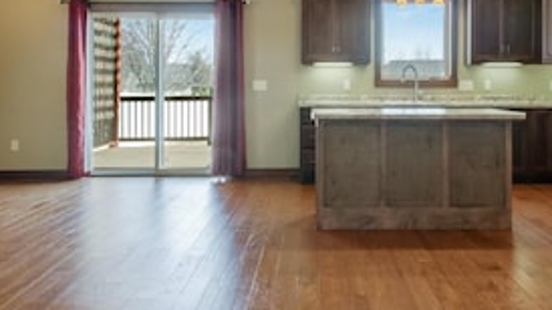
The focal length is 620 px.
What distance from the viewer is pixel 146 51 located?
7.83m

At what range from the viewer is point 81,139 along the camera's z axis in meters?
7.66

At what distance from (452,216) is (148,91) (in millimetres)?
4791

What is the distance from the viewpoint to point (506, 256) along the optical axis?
162 inches

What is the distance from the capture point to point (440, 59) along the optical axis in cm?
744

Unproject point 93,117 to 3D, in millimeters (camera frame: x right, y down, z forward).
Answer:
(-2294, -505, 8092)

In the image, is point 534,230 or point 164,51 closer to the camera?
point 534,230

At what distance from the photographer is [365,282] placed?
365 centimetres

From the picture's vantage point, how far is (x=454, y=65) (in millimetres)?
7400

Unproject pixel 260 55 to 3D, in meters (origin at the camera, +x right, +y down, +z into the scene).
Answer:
(-0.17, -1.24, 7.54)

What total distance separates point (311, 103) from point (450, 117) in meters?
2.89

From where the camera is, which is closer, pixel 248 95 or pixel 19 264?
pixel 19 264

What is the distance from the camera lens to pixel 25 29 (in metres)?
7.63

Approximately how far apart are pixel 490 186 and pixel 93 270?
9.72ft

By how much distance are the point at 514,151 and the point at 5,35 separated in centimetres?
623

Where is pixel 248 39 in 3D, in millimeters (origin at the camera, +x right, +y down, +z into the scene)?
(-323, -1437, 7522)

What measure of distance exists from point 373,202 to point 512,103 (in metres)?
3.12

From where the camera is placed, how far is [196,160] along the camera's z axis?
8.47 m

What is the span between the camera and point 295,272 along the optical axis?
12.7 ft

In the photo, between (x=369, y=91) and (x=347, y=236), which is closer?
(x=347, y=236)

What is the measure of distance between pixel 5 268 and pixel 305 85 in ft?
14.1
